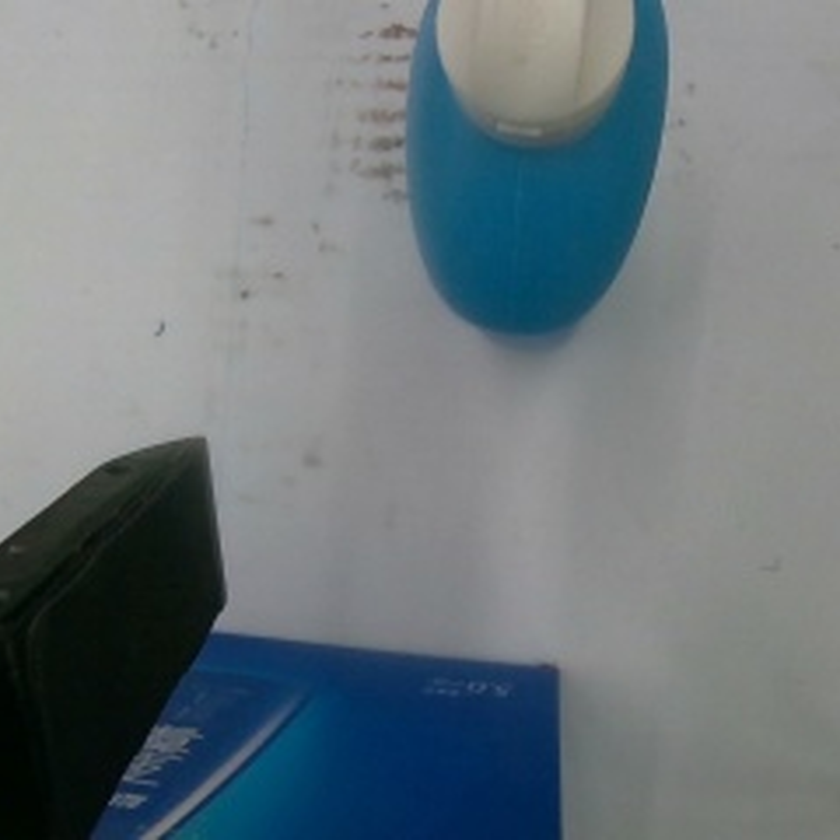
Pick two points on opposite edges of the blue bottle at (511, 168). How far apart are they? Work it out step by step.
Physical span ≈ 4.8 cm
Opposite edges: (411, 168), (652, 168)
Span in pixels = 652 − 411 = 241 px
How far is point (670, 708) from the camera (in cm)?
32.1
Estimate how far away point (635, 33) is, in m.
0.130
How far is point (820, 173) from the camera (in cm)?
30.1
